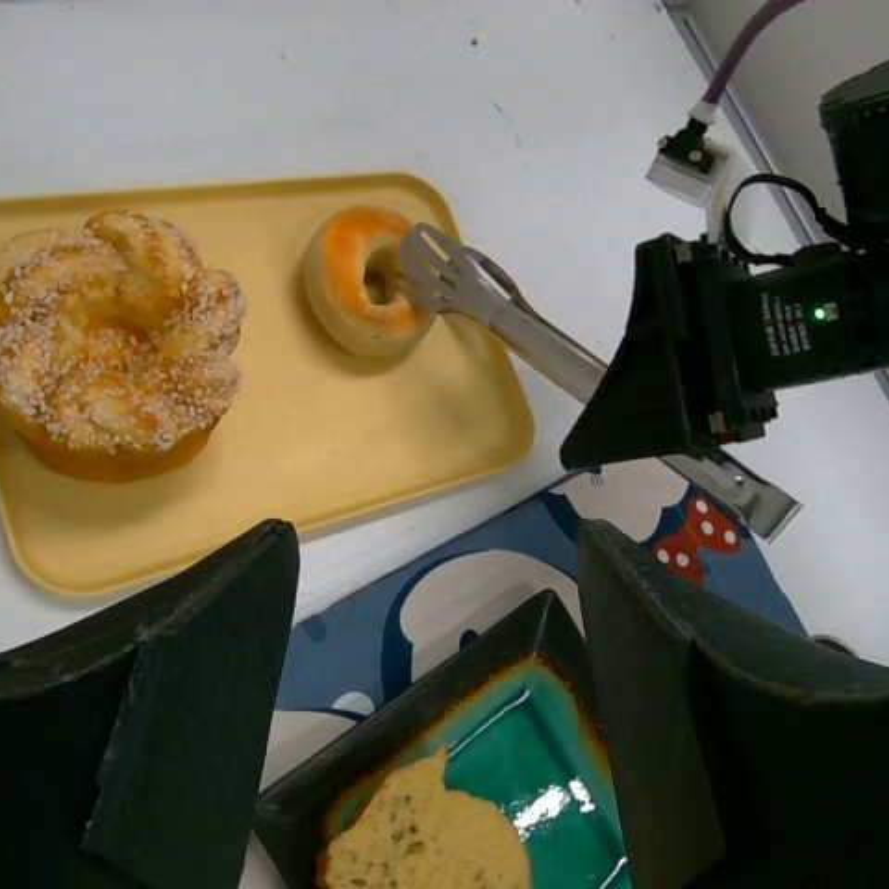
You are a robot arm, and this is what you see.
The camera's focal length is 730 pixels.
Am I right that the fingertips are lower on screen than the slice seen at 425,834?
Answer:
No.
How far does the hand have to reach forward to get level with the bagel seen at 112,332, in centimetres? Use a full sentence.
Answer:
Counting only the direction the gripper points, the bagel seen at 112,332 is ahead of the jaw tips by 18 centimetres.
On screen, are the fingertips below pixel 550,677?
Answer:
No.
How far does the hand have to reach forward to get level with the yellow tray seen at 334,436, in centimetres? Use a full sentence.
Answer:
Counting only the direction the gripper points, the yellow tray seen at 334,436 is ahead of the jaw tips by 20 centimetres.
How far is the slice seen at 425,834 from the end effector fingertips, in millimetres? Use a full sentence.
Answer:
Measured from the fingertips, the slice seen at 425,834 is 259 millimetres away.
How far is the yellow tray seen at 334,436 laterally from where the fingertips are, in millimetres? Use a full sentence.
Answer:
Centering the tool tip on the yellow tray seen at 334,436 calls for a sideways translation of 70 millimetres left.
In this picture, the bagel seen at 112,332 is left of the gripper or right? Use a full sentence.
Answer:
Relative to my fingers, the bagel seen at 112,332 is on my left.
